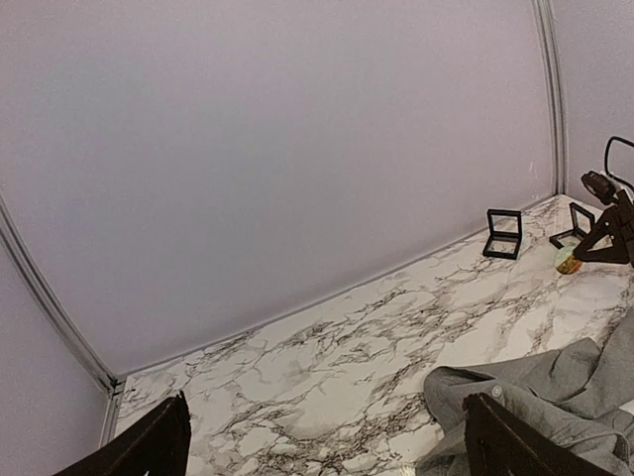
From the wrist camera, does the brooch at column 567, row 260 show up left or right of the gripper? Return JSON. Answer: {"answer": "right"}
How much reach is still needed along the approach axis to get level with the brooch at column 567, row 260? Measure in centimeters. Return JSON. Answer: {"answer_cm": 27.6}
